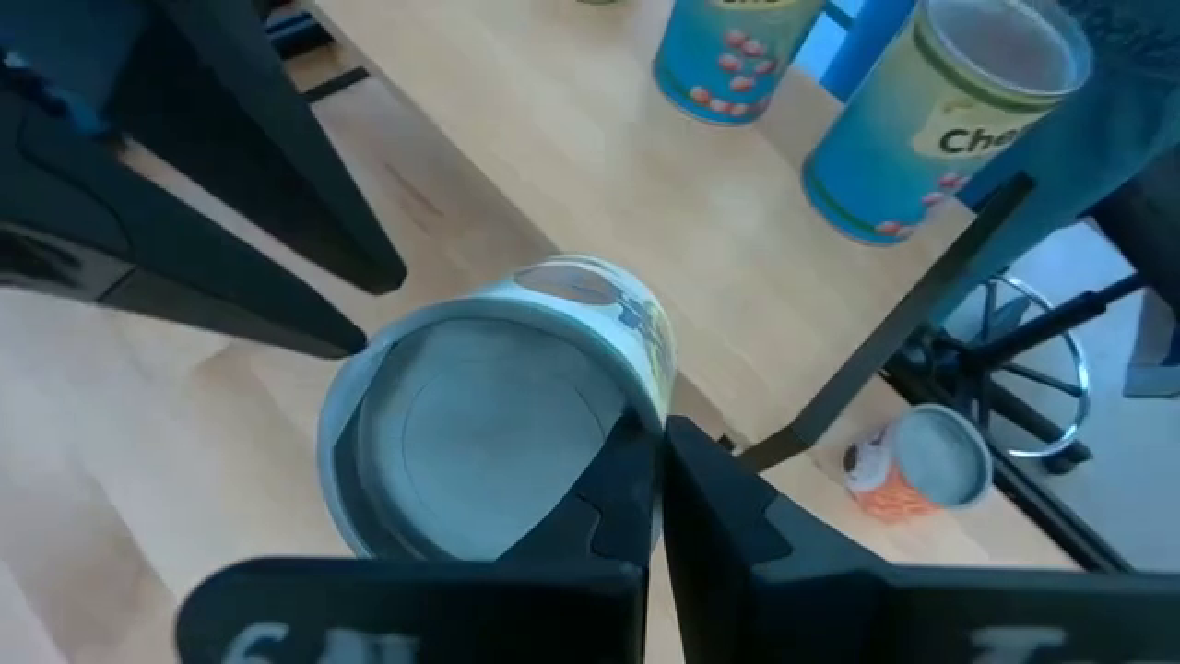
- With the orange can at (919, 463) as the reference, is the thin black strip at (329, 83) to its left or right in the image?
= left
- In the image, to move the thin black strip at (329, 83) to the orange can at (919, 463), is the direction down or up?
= down
